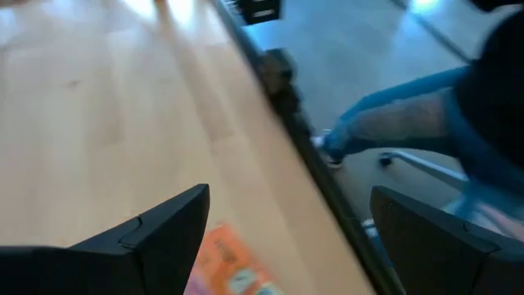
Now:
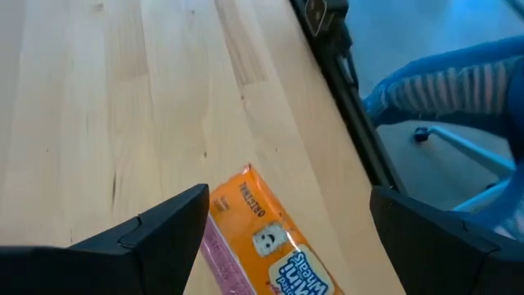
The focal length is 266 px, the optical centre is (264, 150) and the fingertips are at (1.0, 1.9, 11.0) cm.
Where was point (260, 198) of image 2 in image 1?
[232, 248]
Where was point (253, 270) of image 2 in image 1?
out of view
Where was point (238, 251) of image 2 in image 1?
[215, 292]
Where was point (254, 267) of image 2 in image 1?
out of view
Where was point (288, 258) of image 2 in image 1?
[256, 294]
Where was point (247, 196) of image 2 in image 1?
[221, 248]
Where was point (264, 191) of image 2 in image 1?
[235, 242]
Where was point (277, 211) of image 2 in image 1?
[248, 256]
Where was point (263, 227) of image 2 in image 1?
[235, 271]
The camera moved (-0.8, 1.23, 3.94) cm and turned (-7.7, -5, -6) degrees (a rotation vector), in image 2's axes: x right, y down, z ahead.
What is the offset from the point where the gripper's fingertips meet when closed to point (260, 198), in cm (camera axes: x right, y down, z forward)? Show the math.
Same point in image 1: (232, 248)
Lens distortion: small
Without the rotation = (232, 248) rotated by (7.7, 5, 6) degrees = (248, 206)
Disparity in x = 248 − 260 = -12 px
Pixels from centre = 248 − 264 = -16 px
Depth = (focal length × move right − pixels from centre × move ahead) / disparity = (266 × (-0.8) − (-16) × 3.94) / (-12) = (-212.8 − (-63.04)) / (-12) = -149.76 / (-12) = 12.5 cm
Right of the camera = (x − centre x) × depth / focal length = (260 − 264) × 12.5 / 266 = -0.2 cm
Down from the camera = (y − centre y) × depth / focal length = (198 − 150) × 12.5 / 266 = 2.3 cm
From the fingertips = (right, down, depth) − fingertips = (-0.2, 2.3, 12.5) − (1.0, 1.9, 11.0) = (-1.2, 0.4, 1.5) cm
Between the fingers? maybe
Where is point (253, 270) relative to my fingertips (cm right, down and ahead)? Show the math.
Same point in image 1: out of view, so can't triangulate
Depth ≈ 10.6 cm
Right of the camera = (x − centre x) × depth / focal length = (253 − 264) × 10.6 / 266 = -0.4 cm
Down from the camera = (y − centre y) × depth / focal length = (270 − 150) × 10.6 / 266 = 4.8 cm
From the fingertips = (right, down, depth) − fingertips = (-0.4, 4.8, 10.6) − (1.0, 1.9, 11.0) = (-1.4, 2.9, -0.4) cm
Between the fingers? no
